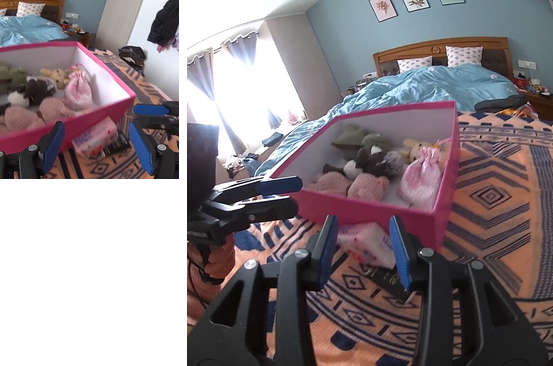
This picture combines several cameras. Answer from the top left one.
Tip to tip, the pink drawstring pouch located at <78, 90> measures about 9.2 cm.
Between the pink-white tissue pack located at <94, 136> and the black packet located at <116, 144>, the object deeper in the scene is the black packet.
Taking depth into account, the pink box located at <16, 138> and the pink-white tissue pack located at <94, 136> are 11.4 cm apart.
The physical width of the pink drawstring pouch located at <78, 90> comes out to 6.2 cm.
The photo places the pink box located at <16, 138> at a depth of 10.5 cm.
